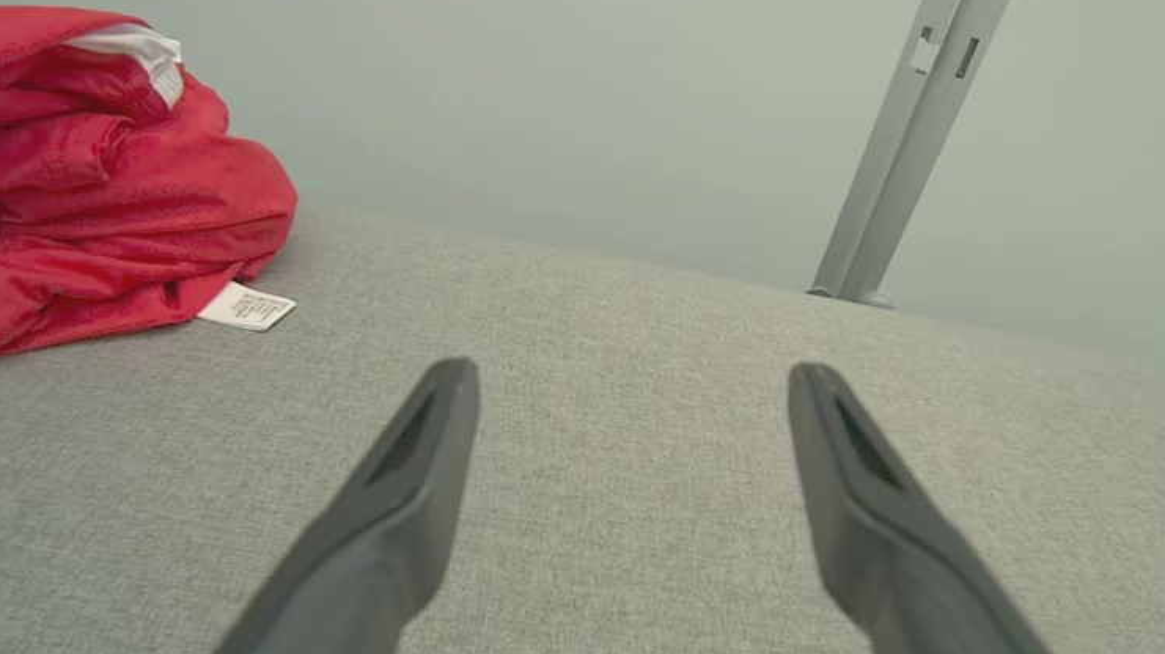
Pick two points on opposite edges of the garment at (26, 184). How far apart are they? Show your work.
Physical span ~ 12.5 cm
Opposite edges: (22, 9), (30, 348)
Apparent span = sqrt((30 - 22)**2 + (348 - 9)**2) = 339 px
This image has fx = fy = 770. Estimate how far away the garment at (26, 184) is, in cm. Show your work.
Distance = focal length * physical span / apparent span = 770 * 12.5 / 339 = 28.4 cm
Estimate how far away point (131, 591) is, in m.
0.217
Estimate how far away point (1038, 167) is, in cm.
73.4
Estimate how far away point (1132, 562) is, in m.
0.309
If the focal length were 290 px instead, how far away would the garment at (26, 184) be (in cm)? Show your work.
Distance = focal length * physical span / apparent span = 290 * 12.5 / 339 = 10.7 cm
